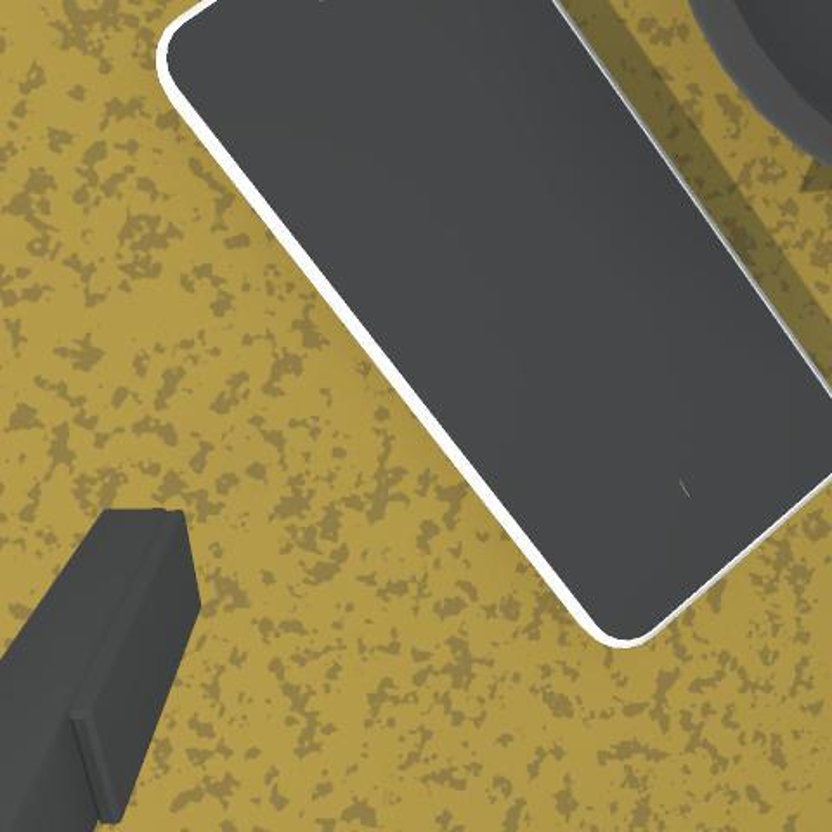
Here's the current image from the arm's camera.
Which way in the onboard image, up or down, gets the tool pointing at the point at (x=663, y=581)?
A) down
B) up
Answer: A
Find the gripper displacement, left-right and up-down in the camera view, that aligns it with the point at (x=806, y=751).
A) right: 2.5 inches, then down: 4.1 inches
B) left: 2.5 inches, then down: 4.1 inches
C) left: 2.5 inches, then up: 4.1 inches
D) right: 2.5 inches, then up: 4.1 inches
Answer: A
Which side would I find the point at (x=663, y=581) on relative to my fingers, left or right?
A) right
B) left
Answer: A
Please find the distance between the phone located at (x=522, y=281) and the gripper's fingertips.
A) 1.0 inches
B) 0.5 inches
C) 3.7 inches
D) 1.9 inches
Answer: C
